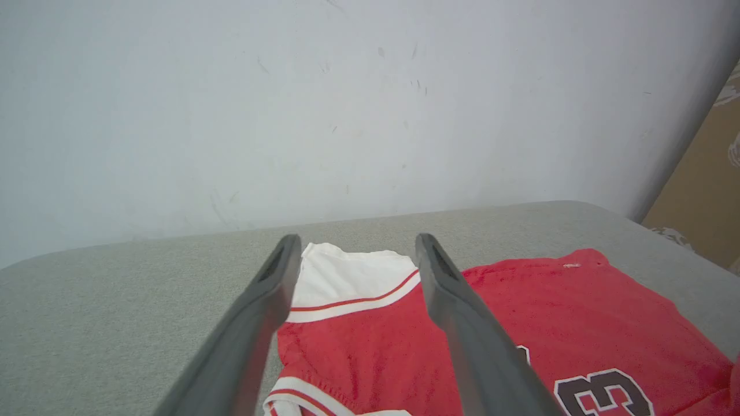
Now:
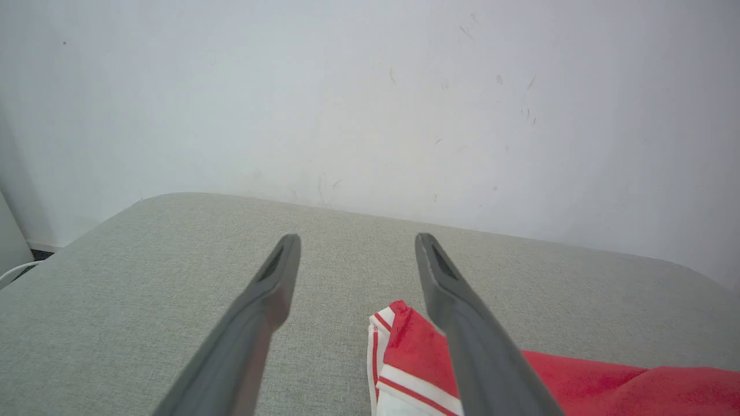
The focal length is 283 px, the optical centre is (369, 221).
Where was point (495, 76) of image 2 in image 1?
[376, 49]
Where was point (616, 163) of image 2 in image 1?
[509, 119]
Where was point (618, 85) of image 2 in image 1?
[497, 42]
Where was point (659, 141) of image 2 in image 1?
[542, 91]
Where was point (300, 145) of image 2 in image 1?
[174, 164]
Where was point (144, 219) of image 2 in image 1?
out of view
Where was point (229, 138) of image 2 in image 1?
[78, 174]
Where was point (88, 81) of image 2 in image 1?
out of view
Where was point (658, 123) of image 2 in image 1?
[539, 74]
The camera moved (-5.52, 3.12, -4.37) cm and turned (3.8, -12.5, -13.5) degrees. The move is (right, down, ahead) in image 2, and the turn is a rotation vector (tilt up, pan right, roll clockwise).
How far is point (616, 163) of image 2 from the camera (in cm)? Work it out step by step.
In image 1: (509, 119)
Lens distortion: too large to triangulate
Depth by eye ≈ 59.4 cm
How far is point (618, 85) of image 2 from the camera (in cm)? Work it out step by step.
In image 1: (497, 42)
Lens distortion: too large to triangulate
Depth by eye ≈ 52.3 cm
